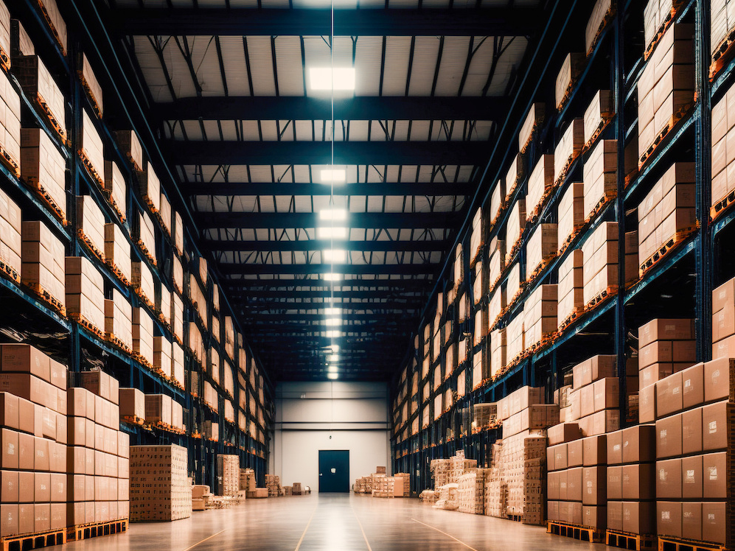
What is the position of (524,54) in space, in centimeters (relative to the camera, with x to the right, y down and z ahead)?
(291, -411, 1623)

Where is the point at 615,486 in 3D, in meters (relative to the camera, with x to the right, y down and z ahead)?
(2.79, 2.38, 9.90)

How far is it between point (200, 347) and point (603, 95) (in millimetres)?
16348

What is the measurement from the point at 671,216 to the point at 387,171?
41.9 ft

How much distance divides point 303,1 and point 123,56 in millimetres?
3593

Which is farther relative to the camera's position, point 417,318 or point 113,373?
point 417,318

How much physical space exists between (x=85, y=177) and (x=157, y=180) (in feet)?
15.7

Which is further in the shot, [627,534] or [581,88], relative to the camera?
[581,88]

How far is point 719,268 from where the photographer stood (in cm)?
882

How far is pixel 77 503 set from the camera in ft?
36.2

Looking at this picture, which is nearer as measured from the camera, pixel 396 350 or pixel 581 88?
pixel 581 88

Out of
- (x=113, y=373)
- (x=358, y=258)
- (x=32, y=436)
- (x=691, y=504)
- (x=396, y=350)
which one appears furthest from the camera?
(x=396, y=350)

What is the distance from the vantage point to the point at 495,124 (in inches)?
756

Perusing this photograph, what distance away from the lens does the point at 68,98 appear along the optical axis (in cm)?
1372

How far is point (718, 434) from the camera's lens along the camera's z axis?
24.2 ft

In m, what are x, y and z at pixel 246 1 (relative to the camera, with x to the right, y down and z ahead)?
(-1.99, -4.50, 14.22)

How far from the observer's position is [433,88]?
57.3ft

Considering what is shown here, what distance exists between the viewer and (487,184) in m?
21.3

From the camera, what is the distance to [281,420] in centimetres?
5483

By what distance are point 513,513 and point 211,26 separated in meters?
9.95

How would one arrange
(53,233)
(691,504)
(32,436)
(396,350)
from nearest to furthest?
(691,504) → (32,436) → (53,233) → (396,350)

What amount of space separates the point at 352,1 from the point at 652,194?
6310 millimetres

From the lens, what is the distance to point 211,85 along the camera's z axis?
17.1m
